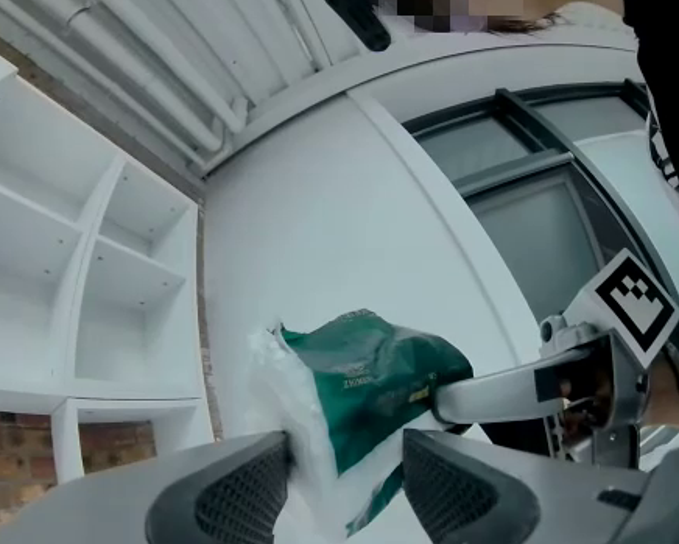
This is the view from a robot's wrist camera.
Can you see the pack?
Yes
What's the range from the camera to point x=285, y=211?
About 1049 millimetres
